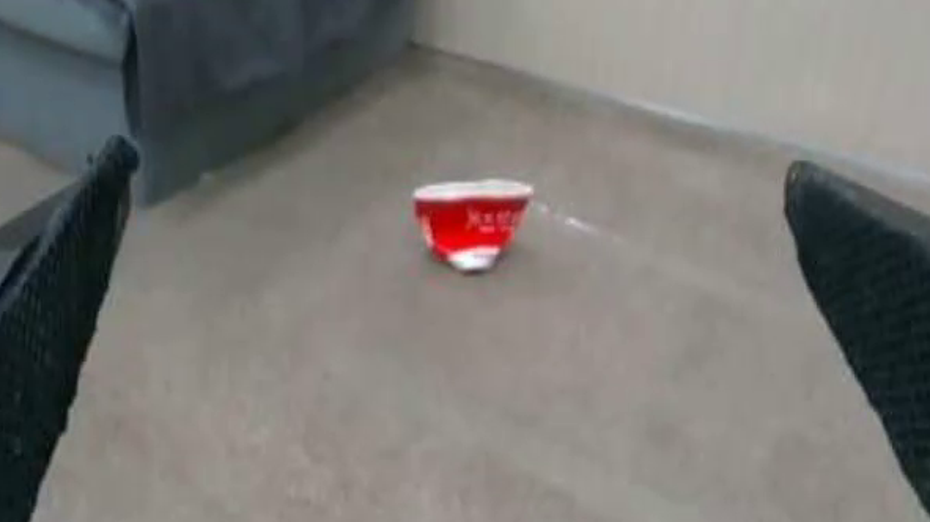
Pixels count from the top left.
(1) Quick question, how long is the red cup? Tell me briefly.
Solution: About 12.8 centimetres, I think.
